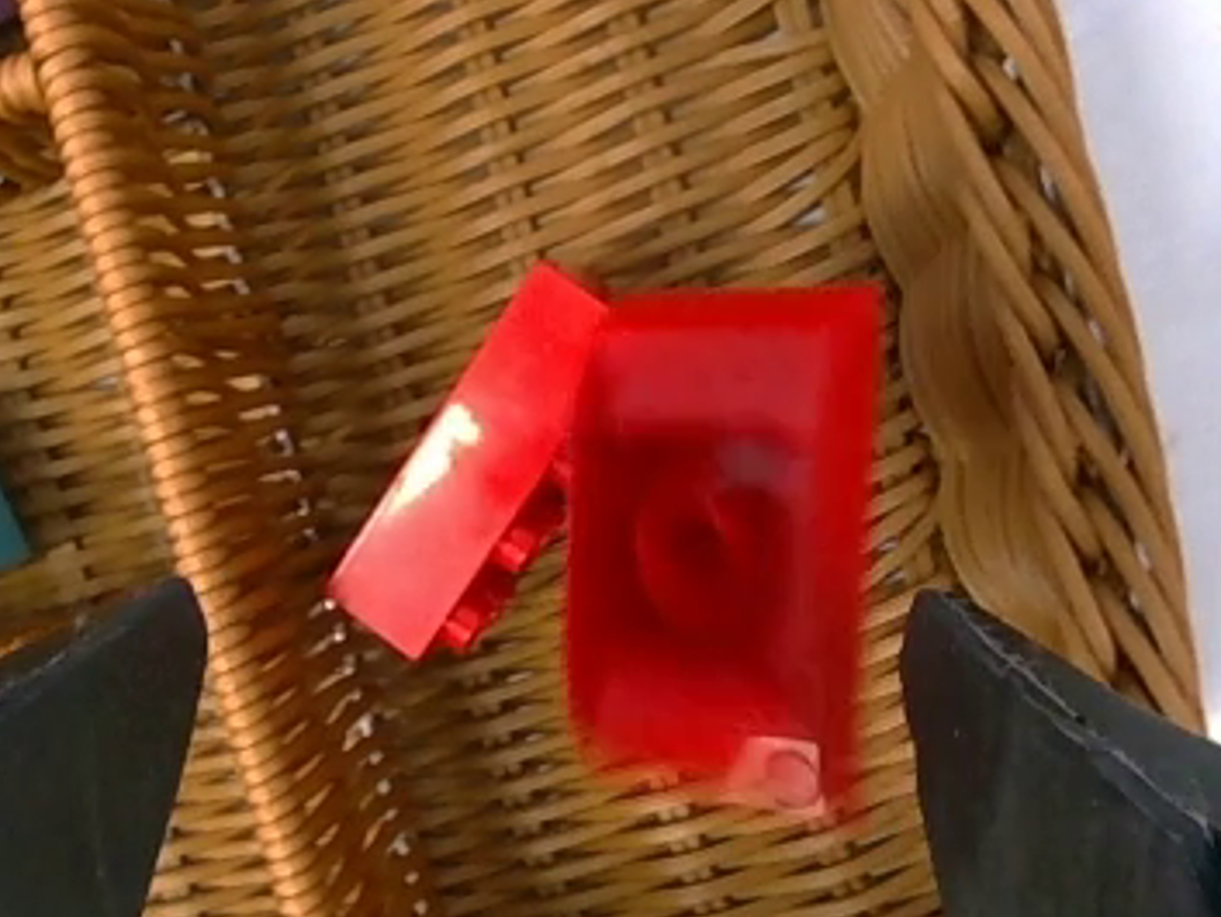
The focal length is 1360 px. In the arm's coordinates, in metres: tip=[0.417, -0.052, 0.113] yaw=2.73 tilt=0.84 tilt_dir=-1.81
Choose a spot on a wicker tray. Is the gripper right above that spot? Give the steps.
Wicker tray: pixel (984, 288)
Where the gripper would land: (600, 583)
Gap right in the picture: about 0.050 m
Gap up in the picture: about 0.039 m
Picture right, in the arm's axes = (cos(yaw), sin(yaw)) = (cos(2.73), sin(2.73)) = (-0.916, 0.400)
Picture up, in the arm's axes = (-sin(yaw), cos(yaw)) = (-0.400, -0.916)
Move = gap right * picture right + gap up * picture up = 0.050 * (-0.916, 0.400) + 0.039 * (-0.400, -0.916) = (-0.061, -0.016) m
New position = tip + move = (0.417, -0.052) + (-0.061, -0.016) = (0.356, -0.068) m
Distance to move = sqrt((-0.061)^2 + (-0.016)^2) = 0.063 m
Lined up (within 0.02 m)? 0.063 >= 0.02, so no
